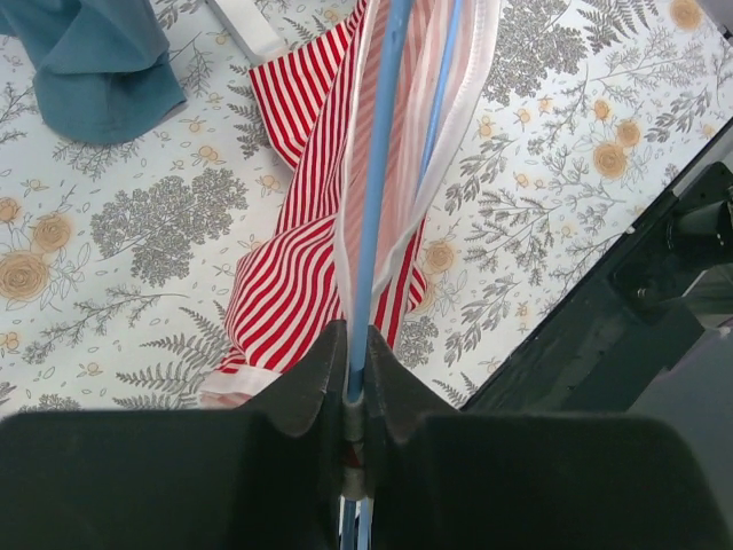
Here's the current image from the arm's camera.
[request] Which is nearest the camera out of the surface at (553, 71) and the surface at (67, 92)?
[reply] the surface at (67, 92)
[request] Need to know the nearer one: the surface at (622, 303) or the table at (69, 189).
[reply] the table at (69, 189)
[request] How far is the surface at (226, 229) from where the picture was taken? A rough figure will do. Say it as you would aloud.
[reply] thirty-nine centimetres
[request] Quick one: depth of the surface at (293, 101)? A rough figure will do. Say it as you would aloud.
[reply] thirty-eight centimetres
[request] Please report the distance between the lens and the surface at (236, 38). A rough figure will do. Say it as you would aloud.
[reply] forty centimetres
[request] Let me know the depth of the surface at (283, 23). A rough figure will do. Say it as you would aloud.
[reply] forty-two centimetres
